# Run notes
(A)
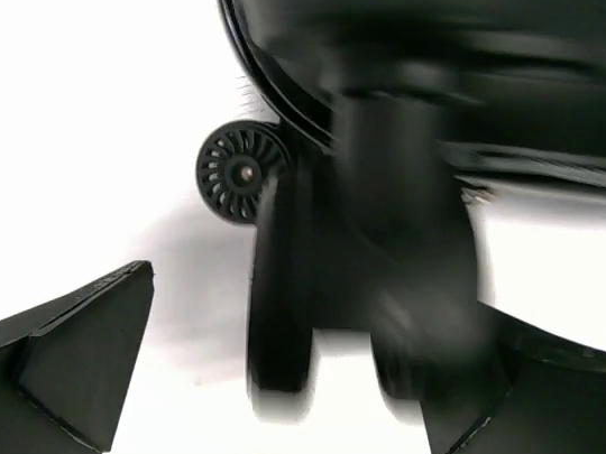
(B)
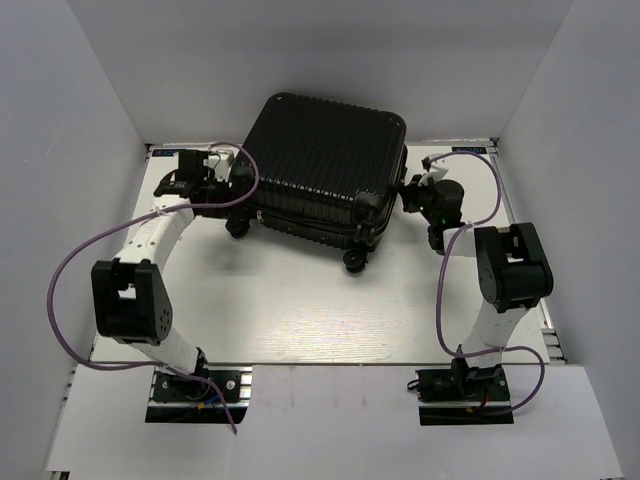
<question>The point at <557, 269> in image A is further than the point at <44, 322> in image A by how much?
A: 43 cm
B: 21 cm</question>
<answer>B: 21 cm</answer>
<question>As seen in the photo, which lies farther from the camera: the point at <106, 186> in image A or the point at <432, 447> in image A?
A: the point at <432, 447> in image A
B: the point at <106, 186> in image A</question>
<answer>B: the point at <106, 186> in image A</answer>
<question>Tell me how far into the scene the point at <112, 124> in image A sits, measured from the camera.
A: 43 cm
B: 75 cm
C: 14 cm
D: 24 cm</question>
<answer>D: 24 cm</answer>
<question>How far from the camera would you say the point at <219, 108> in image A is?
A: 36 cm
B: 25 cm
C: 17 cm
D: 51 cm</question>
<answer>B: 25 cm</answer>
